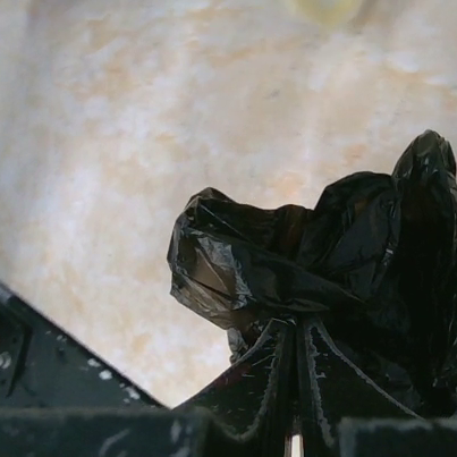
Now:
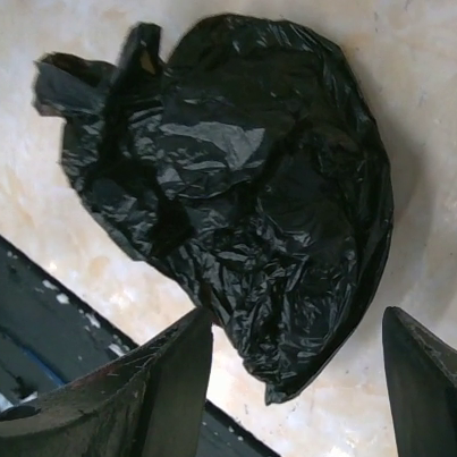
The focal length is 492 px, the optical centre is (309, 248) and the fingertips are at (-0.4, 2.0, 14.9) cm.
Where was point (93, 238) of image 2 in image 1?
[138, 319]
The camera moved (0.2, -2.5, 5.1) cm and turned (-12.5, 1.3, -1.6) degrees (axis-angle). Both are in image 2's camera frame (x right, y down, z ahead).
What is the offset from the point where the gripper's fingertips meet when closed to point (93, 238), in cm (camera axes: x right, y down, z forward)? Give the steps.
In image 1: (138, 319)
Lens distortion: small
With the camera's turn undone = (138, 319) rotated by (12.5, -1.3, 1.6) degrees = (126, 206)
Disparity in x = 126 - 93 = 33 px
Pixels from centre = 126 - 309 = -183 px
Depth = (focal length * move right - pixels from centre * move ahead) / disparity = (492 * 0.2 - (-183) * 5.1) / 33 = (98.4 - (-933.3)) / 33 = 1031.7 / 33 = 31.3 cm
Right of the camera = (x - centre x) * depth / focal length = (93 - 309) * 31.3 / 492 = -13.7 cm
Down from the camera = (y - centre y) * depth / focal length = (238 - 248) * 31.3 / 492 = -0.6 cm
Offset = (right, down, depth) - fingertips = (-13.7, -0.6, 31.3) - (-0.4, 2.0, 14.9) = (-13.3, -2.6, 16.4) cm
Between the fingers? no
